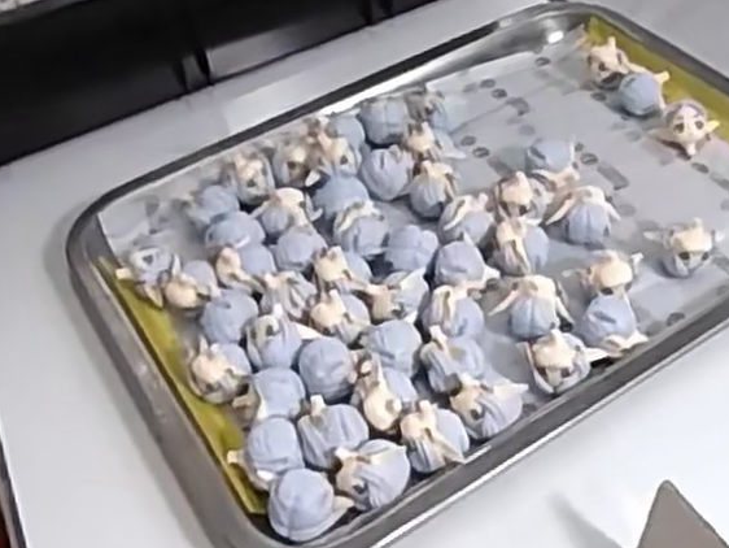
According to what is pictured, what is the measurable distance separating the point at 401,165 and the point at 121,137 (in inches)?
7.61

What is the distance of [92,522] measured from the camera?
0.387 metres

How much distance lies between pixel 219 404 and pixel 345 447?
7.2cm

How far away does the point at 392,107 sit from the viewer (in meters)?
0.512

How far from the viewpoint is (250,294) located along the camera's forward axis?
0.431 metres

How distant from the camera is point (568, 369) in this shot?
370 millimetres

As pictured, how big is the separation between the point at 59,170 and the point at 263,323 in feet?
0.724

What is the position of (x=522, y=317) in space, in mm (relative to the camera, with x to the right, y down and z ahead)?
(67, 18, 396)

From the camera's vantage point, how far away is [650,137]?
481mm

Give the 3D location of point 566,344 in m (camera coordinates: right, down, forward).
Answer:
(0.081, 0.028, 0.373)

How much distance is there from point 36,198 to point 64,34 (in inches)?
6.84

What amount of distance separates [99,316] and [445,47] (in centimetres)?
25.1

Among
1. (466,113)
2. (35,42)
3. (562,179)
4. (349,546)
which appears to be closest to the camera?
(349,546)

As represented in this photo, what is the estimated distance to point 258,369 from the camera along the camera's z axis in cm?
39.5

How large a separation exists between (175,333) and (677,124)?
26.5 cm

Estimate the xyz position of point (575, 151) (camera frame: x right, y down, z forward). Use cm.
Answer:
(10.8, -6.3, 47.6)

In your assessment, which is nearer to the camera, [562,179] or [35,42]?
[562,179]

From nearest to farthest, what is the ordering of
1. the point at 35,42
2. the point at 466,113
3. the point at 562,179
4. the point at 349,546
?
1. the point at 349,546
2. the point at 562,179
3. the point at 466,113
4. the point at 35,42

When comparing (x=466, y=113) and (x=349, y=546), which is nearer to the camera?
(x=349, y=546)

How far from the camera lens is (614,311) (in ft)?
1.248

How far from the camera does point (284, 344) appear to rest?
0.398m

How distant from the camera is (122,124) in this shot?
0.585 meters
